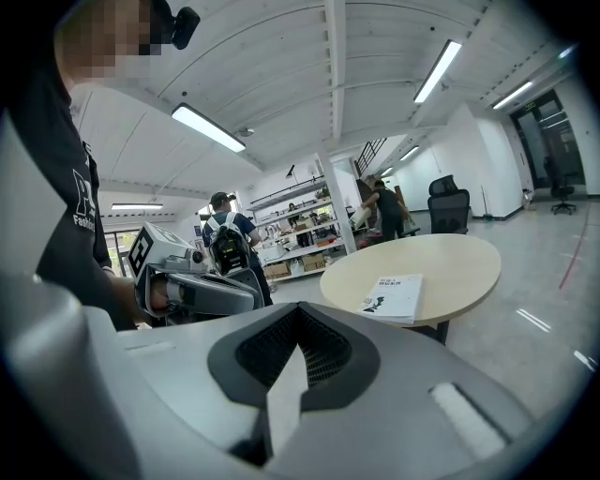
I'd like the distance from the camera to the spot at x=217, y=306.

The depth is 0.13 m.

Judging from the image, how far is the spot at x=182, y=146 from the book at x=395, y=294?

Roughly 3.07 m.

